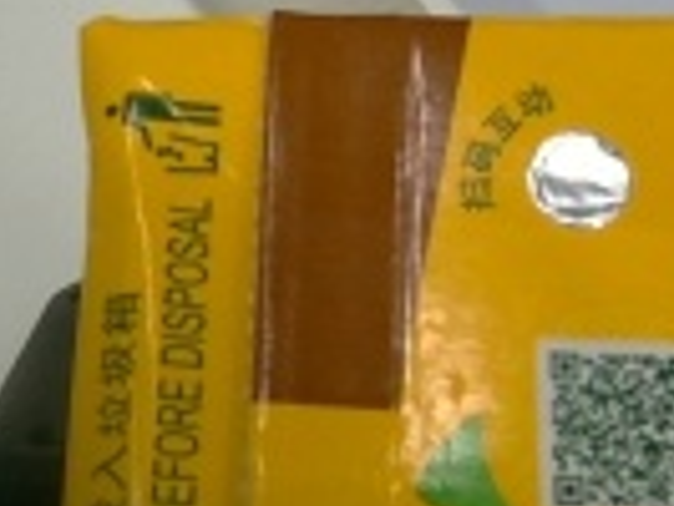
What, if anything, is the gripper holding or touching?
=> No gripper can be clearly identified in the view, so it cannot be determined whether it is holding or touching anything.
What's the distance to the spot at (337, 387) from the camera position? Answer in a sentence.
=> The estimated depth of the spot at (337, 387) from the camera is 74 millimetres.
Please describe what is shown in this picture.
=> The picture is a slightly blurry close-up of a yellow carton with a brown band, a round silver foil spot, a QR code, and printed Chinese and English text, with a dark object partly visible behind it at the lower left.
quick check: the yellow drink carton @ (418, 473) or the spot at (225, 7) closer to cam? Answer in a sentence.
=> Of the two, the yellow drink carton @ (418, 473) and the spot at (225, 7), the one nearest the camera is the yellow drink carton @ (418, 473).
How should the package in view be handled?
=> Grip gently, without squeezing or puncturing the foil.
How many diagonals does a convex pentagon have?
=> A convex pentagon has five diagonals.
